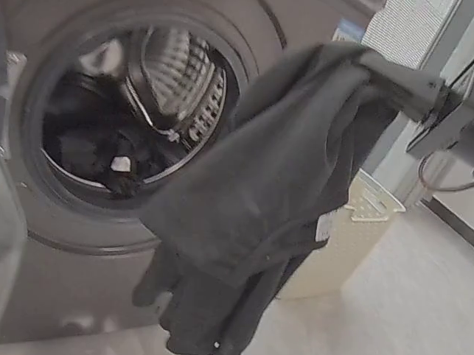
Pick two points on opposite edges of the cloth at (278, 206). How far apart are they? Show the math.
Actual span ≈ 12.1 cm
Opposite edges: (205, 152), (324, 240)
Span in pixels = √((324 − 205)² + (240 − 152)²) = 148 px
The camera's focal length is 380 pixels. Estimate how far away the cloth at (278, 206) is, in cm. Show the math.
Depth = focal length × actual span / span in pixels = 380 × 12.1 / 148 = 31.1 cm
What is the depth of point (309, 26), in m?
0.520
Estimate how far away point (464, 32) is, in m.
1.825
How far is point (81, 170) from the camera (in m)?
0.604
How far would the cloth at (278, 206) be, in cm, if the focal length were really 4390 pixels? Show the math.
Depth = focal length × actual span / span in pixels = 4390 × 12.1 / 148 = 358.9 cm
